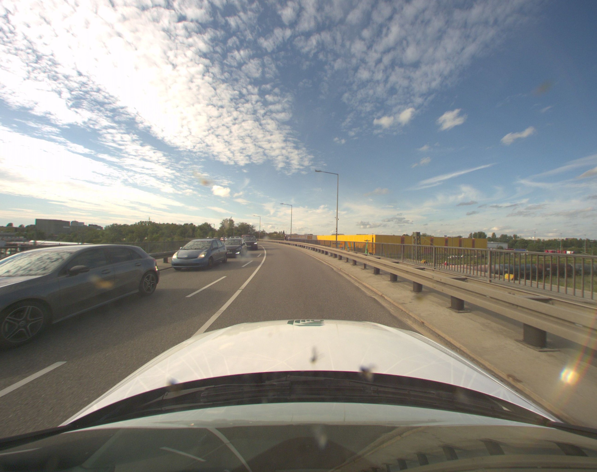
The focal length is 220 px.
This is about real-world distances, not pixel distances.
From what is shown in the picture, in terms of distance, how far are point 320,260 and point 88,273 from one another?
10.9 meters

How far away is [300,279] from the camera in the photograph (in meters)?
7.95

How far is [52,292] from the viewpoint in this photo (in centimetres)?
366

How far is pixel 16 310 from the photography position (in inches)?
127

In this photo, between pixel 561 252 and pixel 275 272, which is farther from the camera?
pixel 275 272

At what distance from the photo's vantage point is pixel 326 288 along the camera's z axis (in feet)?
21.3

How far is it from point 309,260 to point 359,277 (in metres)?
6.61

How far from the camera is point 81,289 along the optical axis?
4.17 m

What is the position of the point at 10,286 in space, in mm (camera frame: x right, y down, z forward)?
(-4228, 735, 3227)

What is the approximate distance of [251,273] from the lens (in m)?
9.23

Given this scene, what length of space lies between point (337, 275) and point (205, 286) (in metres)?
4.65

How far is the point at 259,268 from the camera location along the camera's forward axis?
1087 cm

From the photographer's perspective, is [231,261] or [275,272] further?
[231,261]

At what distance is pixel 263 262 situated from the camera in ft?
44.1

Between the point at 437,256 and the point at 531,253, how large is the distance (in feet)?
11.4

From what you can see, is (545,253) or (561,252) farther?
(545,253)

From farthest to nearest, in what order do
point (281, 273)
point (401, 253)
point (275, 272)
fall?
point (401, 253) → point (275, 272) → point (281, 273)

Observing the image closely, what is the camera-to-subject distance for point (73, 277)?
4.06 m

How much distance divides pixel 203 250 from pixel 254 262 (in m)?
3.46

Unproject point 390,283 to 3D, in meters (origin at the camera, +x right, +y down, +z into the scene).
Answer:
(2.56, 1.40, 6.50)

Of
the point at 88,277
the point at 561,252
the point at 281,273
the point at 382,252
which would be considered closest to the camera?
the point at 88,277

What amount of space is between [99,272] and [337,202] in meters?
22.5

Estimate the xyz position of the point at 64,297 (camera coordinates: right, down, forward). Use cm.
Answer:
(-416, 108, 390)
